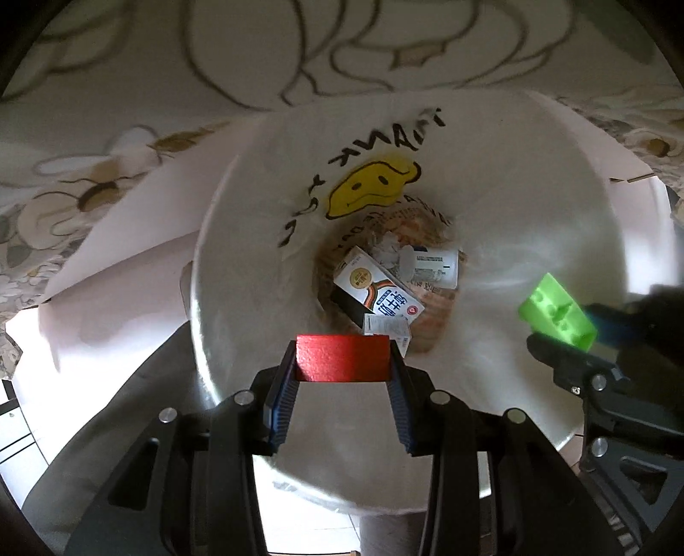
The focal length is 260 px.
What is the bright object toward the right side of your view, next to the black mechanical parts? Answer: It's a bright green toy block with raised studs.
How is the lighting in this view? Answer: It's uneven, with shadowy edges and corners and some bright patches near the bottom.
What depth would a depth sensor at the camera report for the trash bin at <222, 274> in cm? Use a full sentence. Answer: The camera is separated from the trash bin at <222, 274> by 11.6 cm.
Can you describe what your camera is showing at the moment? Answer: I'm looking down into a round, whitish bin with a yellow cartoon face and dark lettering on its inside, and some discarded packaging at the bottom. My black gripper is holding a red block over it, while another black gripper at the right has a bright green block. Floral-patterned fabric stretches across the top of the view.
